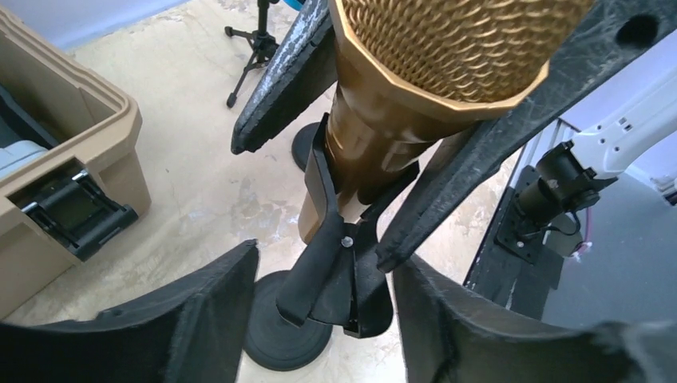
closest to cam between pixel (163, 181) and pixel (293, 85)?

Pixel (293, 85)

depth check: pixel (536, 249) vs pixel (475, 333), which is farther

Pixel (536, 249)

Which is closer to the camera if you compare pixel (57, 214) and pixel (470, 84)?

Pixel (470, 84)

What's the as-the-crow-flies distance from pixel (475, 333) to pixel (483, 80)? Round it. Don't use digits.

Five centimetres

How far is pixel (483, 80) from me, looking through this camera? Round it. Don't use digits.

Seven centimetres

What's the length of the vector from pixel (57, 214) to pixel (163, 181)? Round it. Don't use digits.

Twenty centimetres

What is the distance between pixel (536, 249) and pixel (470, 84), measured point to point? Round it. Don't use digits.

Fifty-five centimetres

